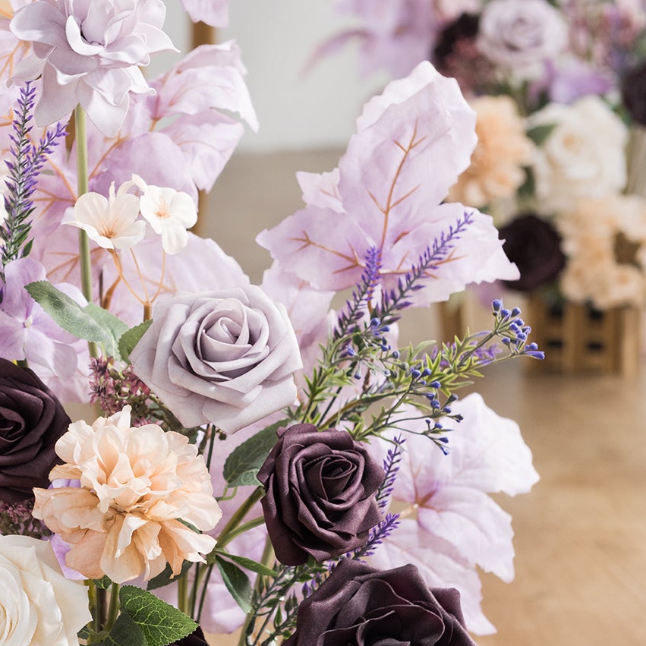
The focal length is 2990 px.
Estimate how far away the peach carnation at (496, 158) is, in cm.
256.7
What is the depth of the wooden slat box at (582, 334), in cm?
284.8
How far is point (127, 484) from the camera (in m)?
1.270
